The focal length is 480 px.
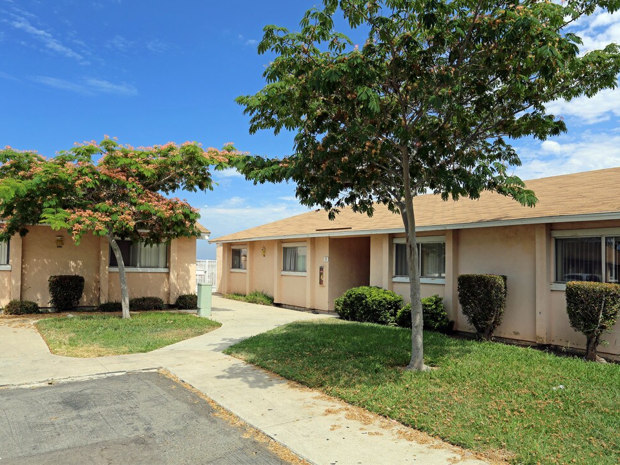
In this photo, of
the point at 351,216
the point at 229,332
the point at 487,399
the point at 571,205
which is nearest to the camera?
the point at 487,399

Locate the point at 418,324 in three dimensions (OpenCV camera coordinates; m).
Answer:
(1.79, 1.52, 7.91)

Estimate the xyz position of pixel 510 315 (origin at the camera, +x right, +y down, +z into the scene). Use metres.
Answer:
(4.61, 1.91, 10.93)

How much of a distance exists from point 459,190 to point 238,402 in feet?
15.3

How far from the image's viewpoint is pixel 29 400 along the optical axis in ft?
22.0

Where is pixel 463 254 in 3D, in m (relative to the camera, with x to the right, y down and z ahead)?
(3.93, 0.55, 12.20)

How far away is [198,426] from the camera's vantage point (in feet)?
18.6

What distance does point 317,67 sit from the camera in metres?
7.50

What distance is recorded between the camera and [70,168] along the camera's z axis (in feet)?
41.9

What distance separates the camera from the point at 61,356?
31.0 ft

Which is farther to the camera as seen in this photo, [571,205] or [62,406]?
[571,205]

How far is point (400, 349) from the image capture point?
30.6 ft

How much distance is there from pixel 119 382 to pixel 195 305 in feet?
33.3

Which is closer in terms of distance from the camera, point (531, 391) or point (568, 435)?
point (568, 435)

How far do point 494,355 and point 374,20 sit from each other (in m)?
6.17

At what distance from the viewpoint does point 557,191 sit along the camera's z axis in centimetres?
1165

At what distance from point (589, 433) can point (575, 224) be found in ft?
19.0

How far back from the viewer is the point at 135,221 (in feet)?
44.4

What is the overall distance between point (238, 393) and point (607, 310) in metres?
6.56

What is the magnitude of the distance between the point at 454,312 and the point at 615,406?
21.3 ft

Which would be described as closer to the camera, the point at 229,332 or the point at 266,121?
the point at 266,121

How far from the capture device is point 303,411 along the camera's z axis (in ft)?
20.2

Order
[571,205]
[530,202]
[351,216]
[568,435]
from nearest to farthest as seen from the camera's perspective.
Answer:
1. [568,435]
2. [530,202]
3. [571,205]
4. [351,216]
